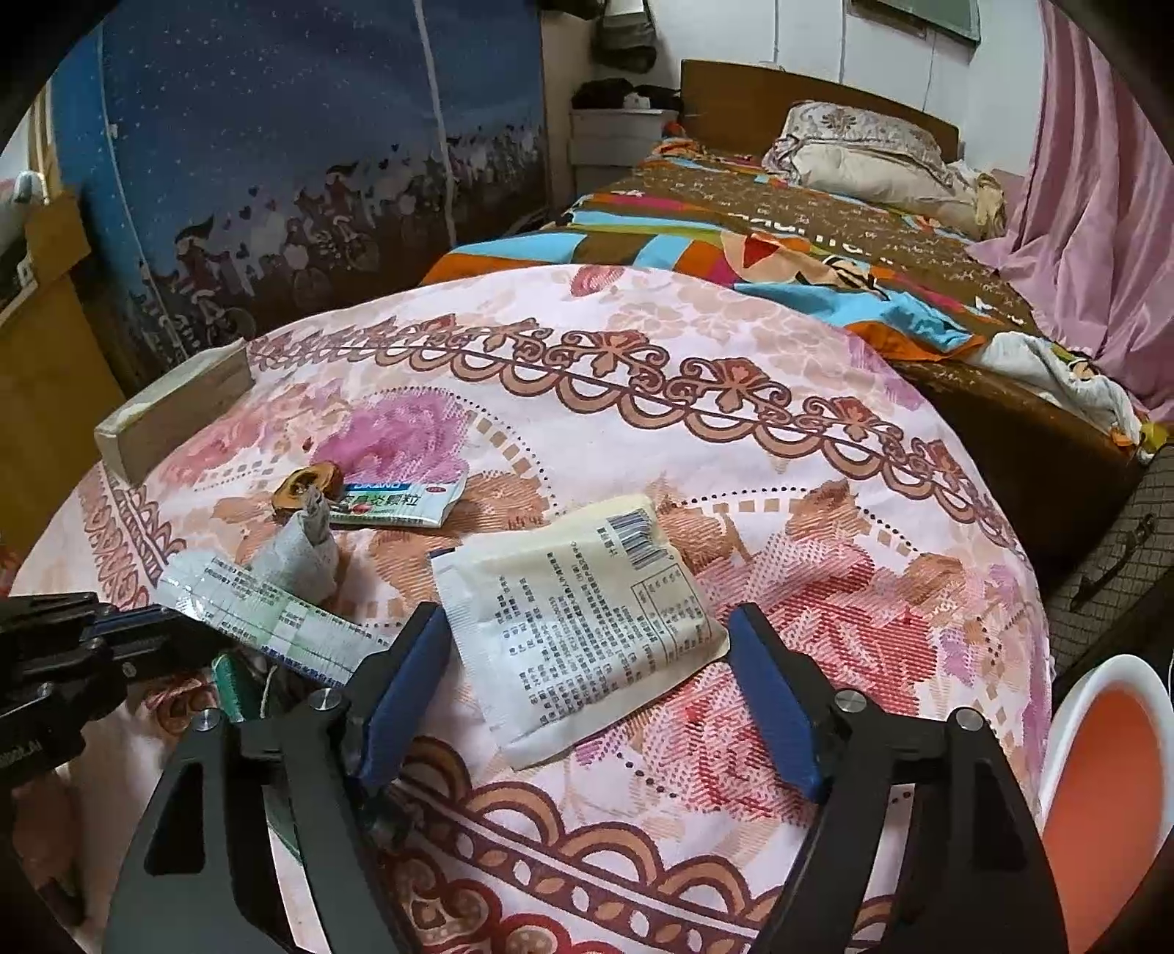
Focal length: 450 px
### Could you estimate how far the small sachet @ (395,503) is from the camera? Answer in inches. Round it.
5 in

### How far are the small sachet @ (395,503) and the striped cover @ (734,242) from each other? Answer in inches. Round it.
23 in

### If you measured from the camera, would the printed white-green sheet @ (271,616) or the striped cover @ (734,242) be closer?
The printed white-green sheet

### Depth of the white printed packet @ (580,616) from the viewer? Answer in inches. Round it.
4 in

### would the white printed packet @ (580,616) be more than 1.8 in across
Yes

